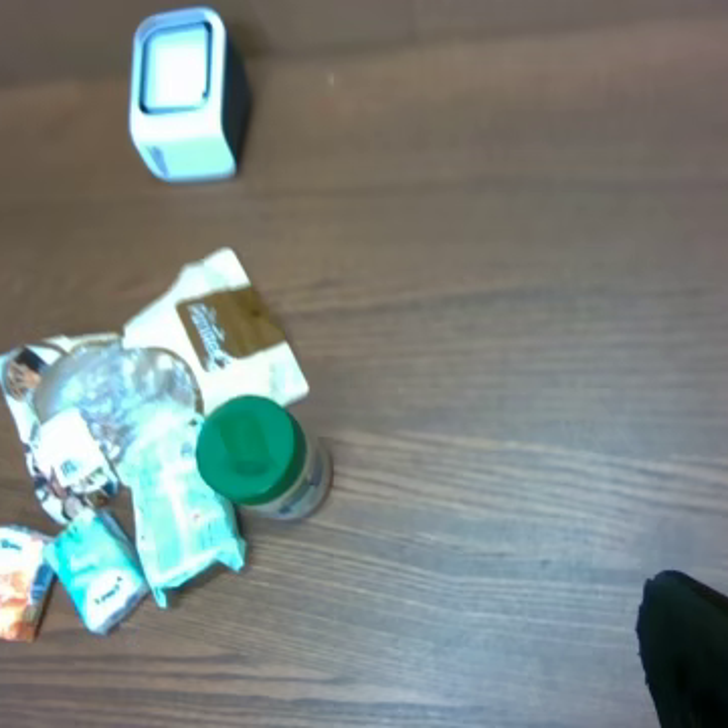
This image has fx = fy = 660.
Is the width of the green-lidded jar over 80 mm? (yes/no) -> no
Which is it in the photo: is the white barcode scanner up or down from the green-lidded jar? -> up
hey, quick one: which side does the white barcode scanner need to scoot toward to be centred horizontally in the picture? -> right
